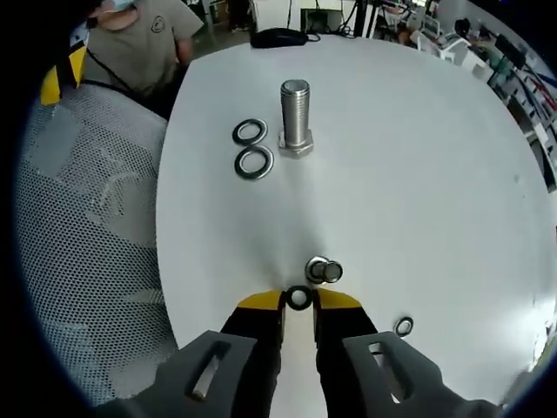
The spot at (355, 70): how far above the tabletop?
0.0 centimetres
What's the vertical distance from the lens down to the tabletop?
13.7 centimetres
